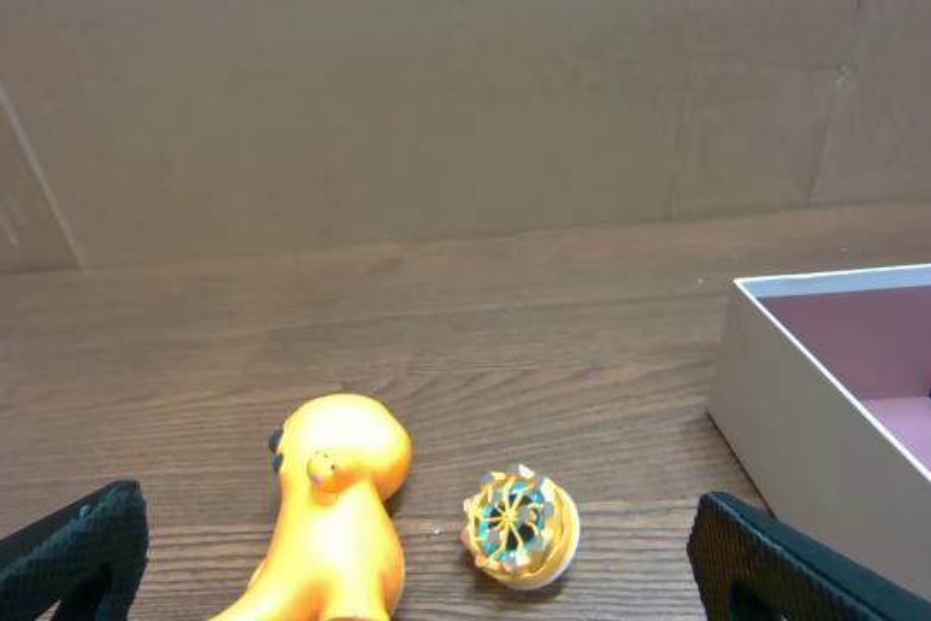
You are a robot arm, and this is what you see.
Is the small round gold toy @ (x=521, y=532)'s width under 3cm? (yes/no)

No

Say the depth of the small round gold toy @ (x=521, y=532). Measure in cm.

24.6

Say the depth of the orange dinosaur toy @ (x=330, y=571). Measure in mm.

203

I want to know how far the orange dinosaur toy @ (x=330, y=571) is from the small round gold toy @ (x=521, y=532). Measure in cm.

8.8

